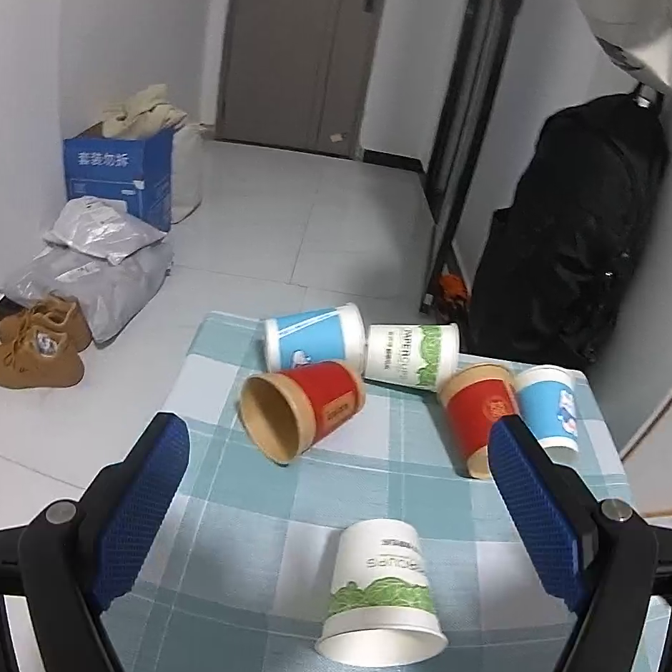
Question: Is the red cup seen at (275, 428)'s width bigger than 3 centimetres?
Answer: yes

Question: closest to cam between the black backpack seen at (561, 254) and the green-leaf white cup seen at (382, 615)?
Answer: green-leaf white cup

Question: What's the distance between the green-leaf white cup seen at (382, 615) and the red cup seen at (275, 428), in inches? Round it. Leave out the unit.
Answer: 8

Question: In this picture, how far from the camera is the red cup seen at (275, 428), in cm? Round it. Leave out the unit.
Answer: 35

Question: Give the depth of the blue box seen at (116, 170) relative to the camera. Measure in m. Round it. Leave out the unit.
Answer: 1.11

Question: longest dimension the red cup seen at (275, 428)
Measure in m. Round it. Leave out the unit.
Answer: 0.10

